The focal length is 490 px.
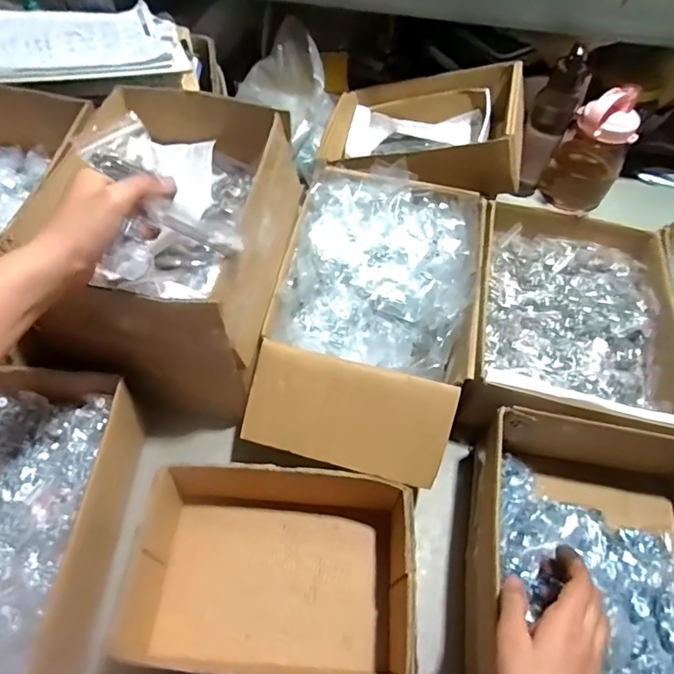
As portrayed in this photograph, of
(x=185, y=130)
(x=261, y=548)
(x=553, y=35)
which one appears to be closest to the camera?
(x=261, y=548)

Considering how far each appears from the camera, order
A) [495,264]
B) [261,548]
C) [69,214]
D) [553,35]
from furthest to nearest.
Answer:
[553,35]
[495,264]
[261,548]
[69,214]

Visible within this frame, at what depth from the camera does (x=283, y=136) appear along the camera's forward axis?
608mm

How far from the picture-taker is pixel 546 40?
814mm

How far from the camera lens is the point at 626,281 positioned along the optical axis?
703 millimetres

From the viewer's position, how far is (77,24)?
73.6cm

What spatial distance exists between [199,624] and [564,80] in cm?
86.9

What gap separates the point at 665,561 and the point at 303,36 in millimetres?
900

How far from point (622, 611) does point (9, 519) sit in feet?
2.021

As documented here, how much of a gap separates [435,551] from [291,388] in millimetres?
254

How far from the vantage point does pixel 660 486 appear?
0.626 metres

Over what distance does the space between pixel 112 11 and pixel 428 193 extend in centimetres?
59.4

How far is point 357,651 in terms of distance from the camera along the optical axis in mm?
475

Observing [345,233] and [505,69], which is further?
[505,69]

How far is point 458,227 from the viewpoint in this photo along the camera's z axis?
0.679 meters

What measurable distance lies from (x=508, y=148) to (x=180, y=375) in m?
0.536

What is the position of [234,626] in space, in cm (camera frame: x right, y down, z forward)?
(-10.0, 28.2, 47.8)

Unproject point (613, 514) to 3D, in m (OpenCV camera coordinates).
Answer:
(0.341, 0.219, 0.605)

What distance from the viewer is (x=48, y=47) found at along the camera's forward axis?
26.75 inches

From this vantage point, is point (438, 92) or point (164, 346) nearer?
point (164, 346)

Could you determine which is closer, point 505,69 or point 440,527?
point 440,527

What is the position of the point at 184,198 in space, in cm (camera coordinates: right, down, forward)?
(-20.2, -18.3, 64.8)

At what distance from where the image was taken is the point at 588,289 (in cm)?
70.0
